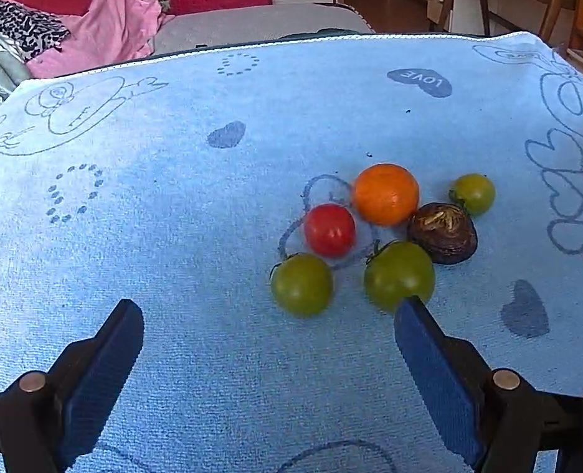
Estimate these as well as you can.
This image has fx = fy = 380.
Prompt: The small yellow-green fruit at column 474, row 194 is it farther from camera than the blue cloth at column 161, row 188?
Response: no

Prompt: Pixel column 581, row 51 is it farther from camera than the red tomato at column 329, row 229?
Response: yes

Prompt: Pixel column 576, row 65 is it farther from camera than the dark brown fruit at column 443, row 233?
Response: yes

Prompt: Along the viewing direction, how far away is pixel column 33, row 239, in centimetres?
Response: 22.1

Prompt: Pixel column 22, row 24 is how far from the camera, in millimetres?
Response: 855

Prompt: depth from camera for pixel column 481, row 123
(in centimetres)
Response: 30.0

